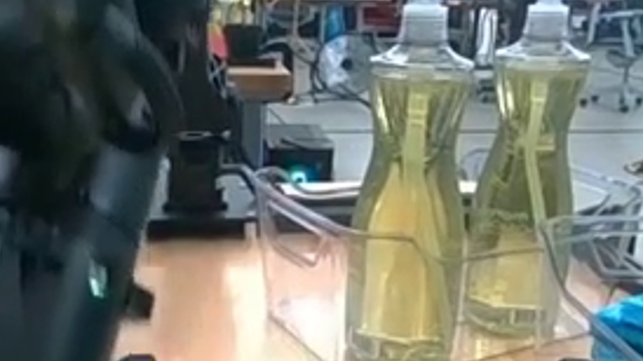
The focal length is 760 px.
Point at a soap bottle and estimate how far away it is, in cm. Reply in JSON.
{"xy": [409, 209], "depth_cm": 48.1}
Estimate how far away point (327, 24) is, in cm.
401.1
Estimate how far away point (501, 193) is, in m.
0.528
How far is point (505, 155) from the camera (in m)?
0.522
